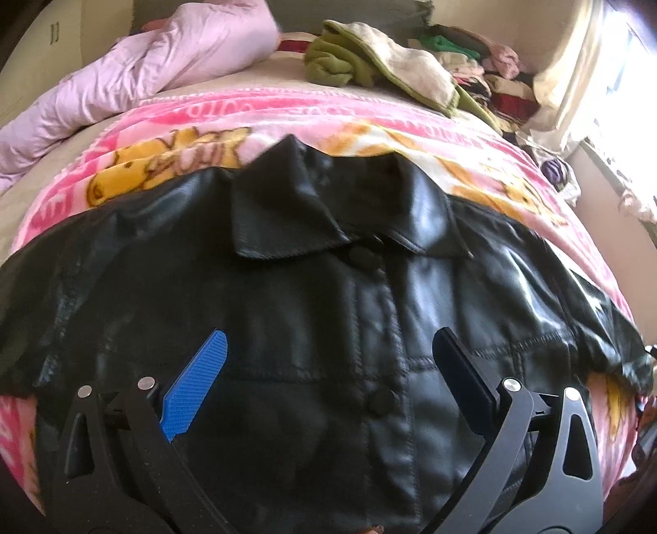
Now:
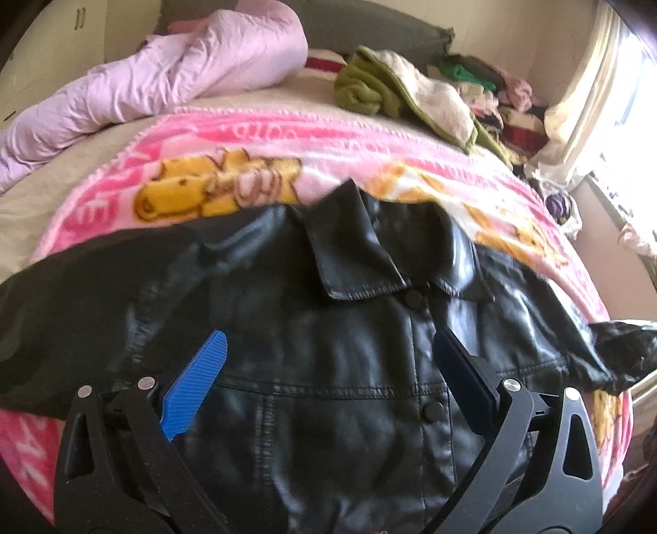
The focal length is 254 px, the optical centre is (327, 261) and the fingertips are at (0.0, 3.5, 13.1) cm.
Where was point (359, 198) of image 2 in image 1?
[296, 152]
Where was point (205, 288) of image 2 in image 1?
[124, 258]
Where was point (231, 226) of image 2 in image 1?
[155, 194]
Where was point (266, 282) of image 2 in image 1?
[182, 246]
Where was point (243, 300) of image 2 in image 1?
[158, 267]
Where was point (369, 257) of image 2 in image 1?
[299, 210]
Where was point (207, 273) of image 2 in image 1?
[127, 243]
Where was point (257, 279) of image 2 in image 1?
[173, 244]
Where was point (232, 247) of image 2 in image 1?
[151, 214]
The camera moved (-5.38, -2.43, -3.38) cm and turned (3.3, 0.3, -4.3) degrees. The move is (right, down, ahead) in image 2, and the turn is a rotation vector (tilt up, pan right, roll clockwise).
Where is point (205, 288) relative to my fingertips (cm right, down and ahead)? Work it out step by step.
In image 1: (124, 258)
Lens distortion: too large to triangulate
Estimated depth: about 16.6 cm
Right of the camera: about -8.7 cm
Down from the camera: about 1.9 cm
Offset = (right, down, depth) - fingertips = (-8.7, 1.9, 16.6) - (0.0, 3.5, 13.1) = (-8.7, -1.6, 3.5) cm
Would the fingertips close on that exact spot? no
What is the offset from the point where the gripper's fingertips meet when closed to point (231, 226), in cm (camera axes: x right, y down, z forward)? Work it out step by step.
In image 1: (155, 194)
Lens distortion: too large to triangulate
Estimated depth: about 19.6 cm
Right of the camera: about -7.9 cm
Down from the camera: about -2.9 cm
Offset = (right, down, depth) - fingertips = (-7.9, -2.9, 19.6) - (0.0, 3.5, 13.1) = (-7.9, -6.4, 6.5) cm
Would the fingertips close on that exact spot? no
